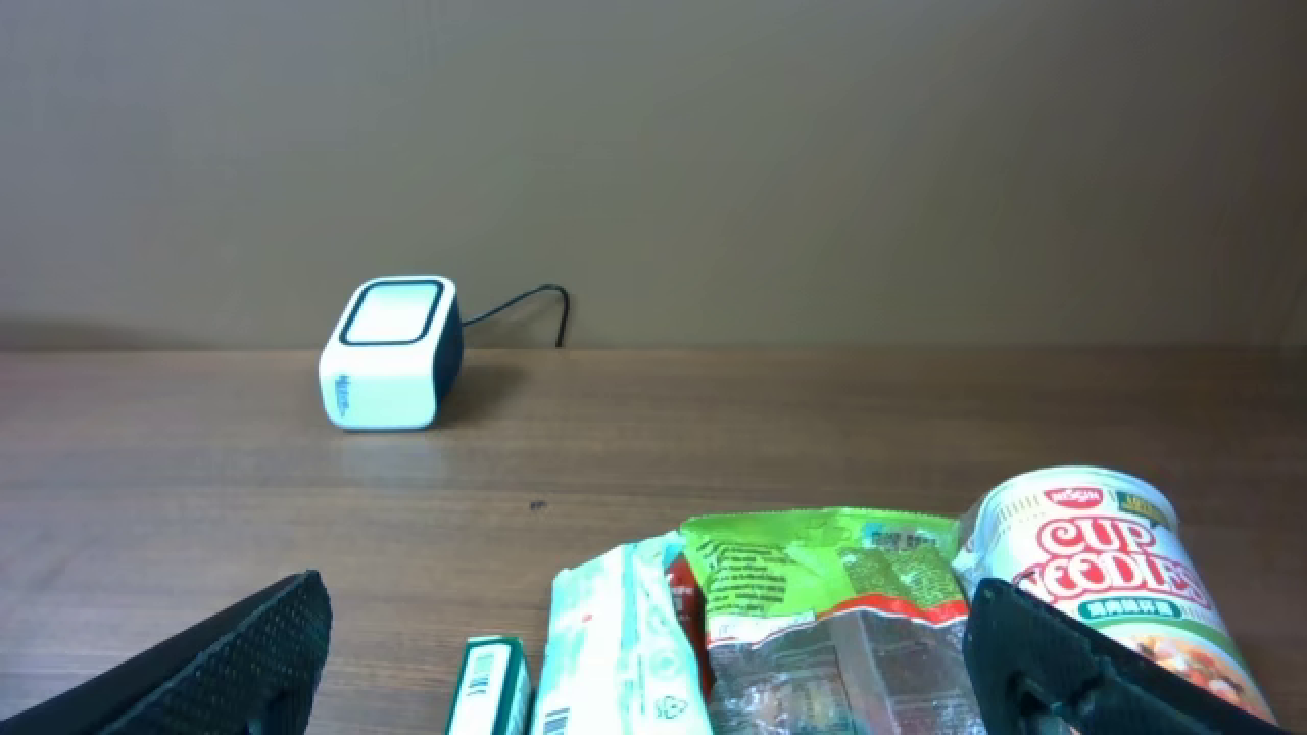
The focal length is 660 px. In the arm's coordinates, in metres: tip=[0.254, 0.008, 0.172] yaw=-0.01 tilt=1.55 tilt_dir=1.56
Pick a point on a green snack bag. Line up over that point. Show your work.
Green snack bag: at (858, 615)
Going straight down, the gripper lands: below the picture
Error right in the picture ≈ 0.082 m
Error up in the picture ≈ 0.134 m
Picture right, in the arm's axes = (cos(yaw), sin(yaw)) = (cos(-0.01), sin(-0.01)) = (1.000, -0.010)
Picture up, in the arm's axes = (-sin(yaw), cos(yaw)) = (0.010, 1.000)
Move = error right · picture right + error up · picture up = 0.082 · (1.000, -0.010) + 0.134 · (0.010, 1.000) = (0.083, 0.133) m
New position = tip + move = (0.254, 0.008) + (0.083, 0.133) = (0.337, 0.141) m
Distance to move = √(0.083² + 0.133²) = 0.157 m
Lined up before the move (within 0.02 m)? 0.157 ≥ 0.02, so no
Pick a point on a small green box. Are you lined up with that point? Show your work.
Small green box: at (493, 691)
Going straight down, the gripper lands: below the picture
Error right in the picture ≈ -0.066 m
Error up in the picture ≈ 0.105 m
Picture right, in the arm's axes = (cos(yaw), sin(yaw)) = (cos(-0.01), sin(-0.01)) = (1.000, -0.010)
Picture up, in the arm's axes = (-sin(yaw), cos(yaw)) = (0.010, 1.000)
Move = error right · picture right + error up · picture up = -0.066 · (1.000, -0.010) + 0.105 · (0.010, 1.000) = (-0.065, 0.106) m
New position = tip + move = (0.254, 0.008) + (-0.065, 0.106) = (0.189, 0.114) m
Distance to move = √((-0.065)² + 0.106²) = 0.124 m
Lined up (within 0.02 m)? 0.124 ≥ 0.02, so no
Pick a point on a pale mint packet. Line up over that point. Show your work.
Pale mint packet: at (623, 654)
Going straight down, the gripper lands: below the picture
Error right in the picture ≈ -0.015 m
Error up in the picture ≈ 0.117 m
Picture right, in the arm's axes = (cos(yaw), sin(yaw)) = (cos(-0.01), sin(-0.01)) = (1.000, -0.010)
Picture up, in the arm's axes = (-sin(yaw), cos(yaw)) = (0.010, 1.000)
Move = error right · picture right + error up · picture up = -0.015 · (1.000, -0.010) + 0.117 · (0.010, 1.000) = (-0.014, 0.117) m
New position = tip + move = (0.254, 0.008) + (-0.014, 0.117) = (0.240, 0.125) m
Distance to move = √((-0.014)² + 0.117²) = 0.118 m
Lined up before the move (within 0.02 m)? 0.118 ≥ 0.02, so no
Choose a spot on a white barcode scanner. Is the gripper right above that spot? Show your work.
White barcode scanner: at (391, 354)
Going straight down, the gripper lands: below the picture
Error right in the picture ≈ -0.199 m
Error up in the picture ≈ 0.377 m
Picture right, in the arm's axes = (cos(yaw), sin(yaw)) = (cos(-0.01), sin(-0.01)) = (1.000, -0.010)
Picture up, in the arm's axes = (-sin(yaw), cos(yaw)) = (0.010, 1.000)
Move = error right · picture right + error up · picture up = -0.199 · (1.000, -0.010) + 0.377 · (0.010, 1.000) = (-0.195, 0.379) m
New position = tip + move = (0.254, 0.008) + (-0.195, 0.379) = (0.059, 0.387) m
Distance to move = √((-0.195)² + 0.379²) = 0.426 m
Lined up (within 0.02 m)? 0.426 ≥ 0.02, so no
